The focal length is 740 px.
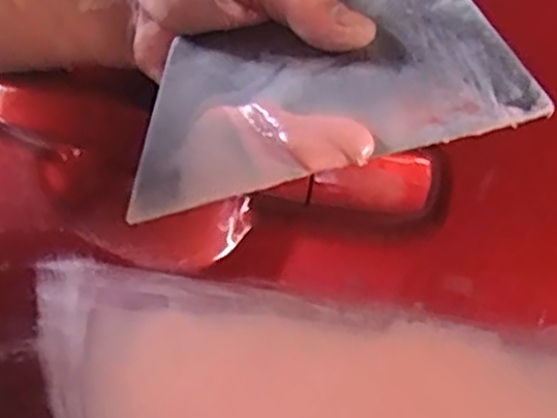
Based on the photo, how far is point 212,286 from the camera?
0.372 meters

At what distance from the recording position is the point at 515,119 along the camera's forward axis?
0.230 m

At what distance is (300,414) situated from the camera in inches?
14.65

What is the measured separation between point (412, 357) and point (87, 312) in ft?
0.579

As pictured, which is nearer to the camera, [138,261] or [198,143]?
[198,143]

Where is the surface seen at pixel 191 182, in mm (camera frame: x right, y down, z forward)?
(-30, -9, 257)

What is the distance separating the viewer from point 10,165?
40.2 cm

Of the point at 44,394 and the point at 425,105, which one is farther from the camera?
the point at 44,394

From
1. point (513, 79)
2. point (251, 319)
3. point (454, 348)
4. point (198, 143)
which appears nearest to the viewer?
point (513, 79)

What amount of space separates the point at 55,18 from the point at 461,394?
9.94 inches

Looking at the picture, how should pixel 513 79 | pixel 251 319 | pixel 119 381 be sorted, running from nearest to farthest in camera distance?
pixel 513 79
pixel 251 319
pixel 119 381

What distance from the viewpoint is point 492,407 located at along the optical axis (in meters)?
0.329

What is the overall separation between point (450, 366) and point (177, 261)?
0.466ft

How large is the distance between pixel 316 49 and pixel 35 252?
21.4 cm

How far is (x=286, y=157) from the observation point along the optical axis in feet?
0.818

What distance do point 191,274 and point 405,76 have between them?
168 mm

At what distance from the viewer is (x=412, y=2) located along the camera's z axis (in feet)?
0.908

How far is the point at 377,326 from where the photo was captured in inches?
13.53

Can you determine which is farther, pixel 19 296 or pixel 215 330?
pixel 19 296

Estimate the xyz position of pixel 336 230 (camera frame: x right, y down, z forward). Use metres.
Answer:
(0.027, 0.010, 0.348)

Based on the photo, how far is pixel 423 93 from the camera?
249 mm

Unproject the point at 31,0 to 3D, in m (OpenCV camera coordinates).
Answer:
(-0.114, -0.096, 0.337)

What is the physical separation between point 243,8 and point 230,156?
2.54 inches
